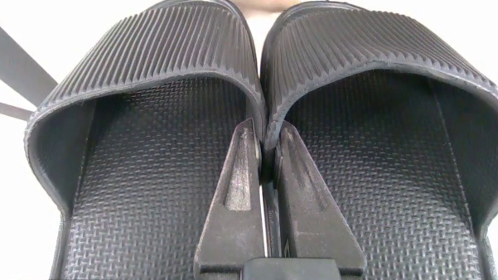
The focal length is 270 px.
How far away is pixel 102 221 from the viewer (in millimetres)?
117

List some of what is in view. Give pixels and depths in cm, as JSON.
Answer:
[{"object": "black slippers", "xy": [164, 134], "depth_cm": 13.2}]

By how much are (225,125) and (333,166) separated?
5.4cm

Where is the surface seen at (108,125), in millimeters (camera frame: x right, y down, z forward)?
(-69, -7, 131)

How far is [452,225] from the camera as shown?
0.375 feet

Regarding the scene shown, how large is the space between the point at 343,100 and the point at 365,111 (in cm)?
1.2

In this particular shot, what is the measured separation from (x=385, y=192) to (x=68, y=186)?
0.14 meters

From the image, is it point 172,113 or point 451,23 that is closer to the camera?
point 172,113

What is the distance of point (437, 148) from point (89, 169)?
0.540 feet

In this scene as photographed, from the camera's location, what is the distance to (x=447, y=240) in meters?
0.11

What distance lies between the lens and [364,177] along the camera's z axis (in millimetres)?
122

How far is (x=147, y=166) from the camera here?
0.412 feet

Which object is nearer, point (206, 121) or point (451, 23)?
point (206, 121)

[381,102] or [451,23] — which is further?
[451,23]

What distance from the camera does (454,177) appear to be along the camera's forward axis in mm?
122

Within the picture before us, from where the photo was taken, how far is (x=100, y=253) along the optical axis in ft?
0.36

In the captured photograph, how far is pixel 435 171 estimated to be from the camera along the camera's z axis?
0.404 ft

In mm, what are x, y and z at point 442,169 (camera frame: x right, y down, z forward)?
(89, 13, 123)
